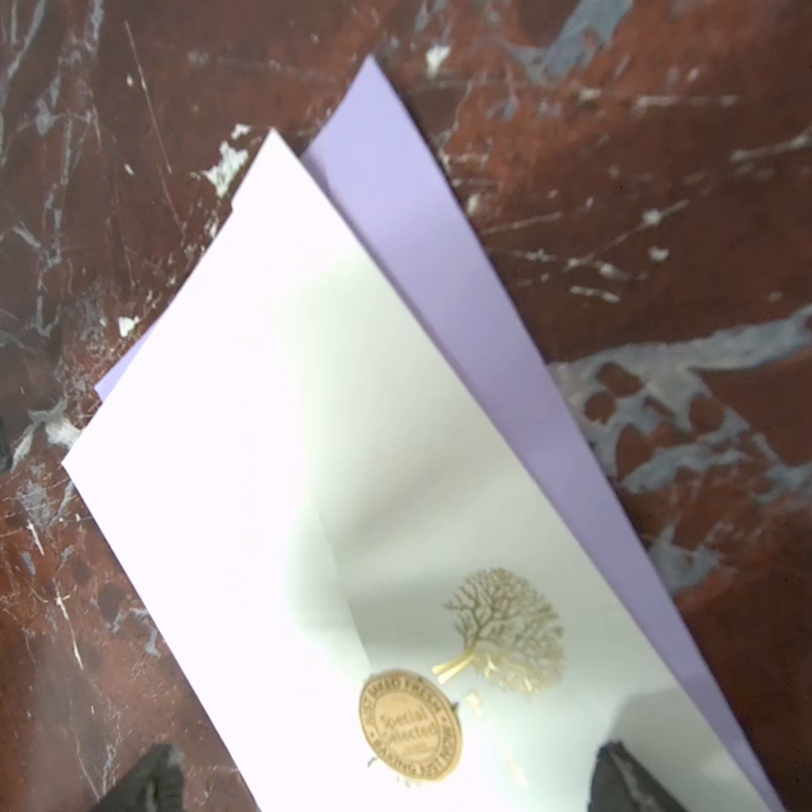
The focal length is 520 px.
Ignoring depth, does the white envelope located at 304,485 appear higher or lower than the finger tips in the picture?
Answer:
higher
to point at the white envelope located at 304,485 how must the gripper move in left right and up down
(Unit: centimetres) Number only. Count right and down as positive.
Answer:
[-1.9, -3.0]
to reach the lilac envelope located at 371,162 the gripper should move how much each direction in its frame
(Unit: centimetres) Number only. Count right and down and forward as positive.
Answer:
[-0.3, -9.2, 5.3]
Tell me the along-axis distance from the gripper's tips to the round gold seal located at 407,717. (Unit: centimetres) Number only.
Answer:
1.8
